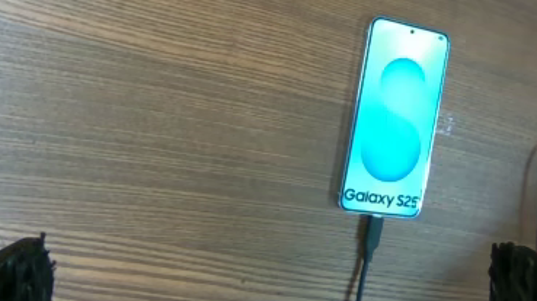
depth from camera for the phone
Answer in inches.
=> 14.1 inches
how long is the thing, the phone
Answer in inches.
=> 5.7 inches
